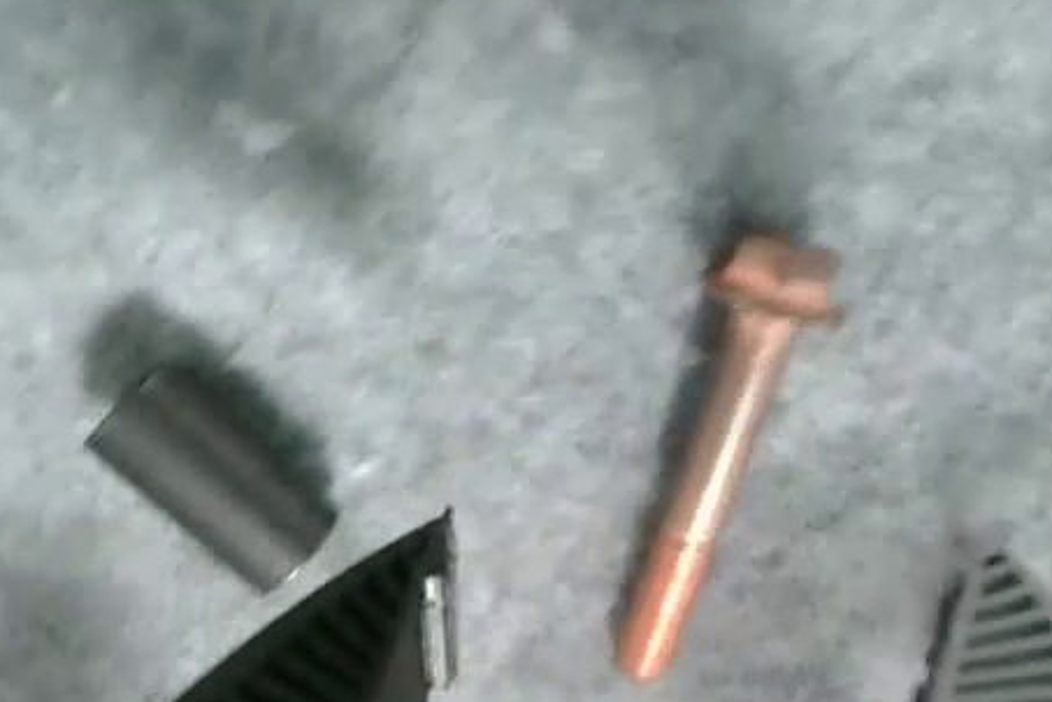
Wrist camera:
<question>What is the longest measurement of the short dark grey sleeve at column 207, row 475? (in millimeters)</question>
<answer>33</answer>
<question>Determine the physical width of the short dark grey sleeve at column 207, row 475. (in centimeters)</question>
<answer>1.6</answer>
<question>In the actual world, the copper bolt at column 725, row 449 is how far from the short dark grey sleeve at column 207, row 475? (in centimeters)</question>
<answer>7.4</answer>
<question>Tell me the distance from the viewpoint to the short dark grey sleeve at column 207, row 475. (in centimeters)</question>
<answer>14.4</answer>
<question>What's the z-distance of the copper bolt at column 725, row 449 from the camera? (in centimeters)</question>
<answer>15.3</answer>
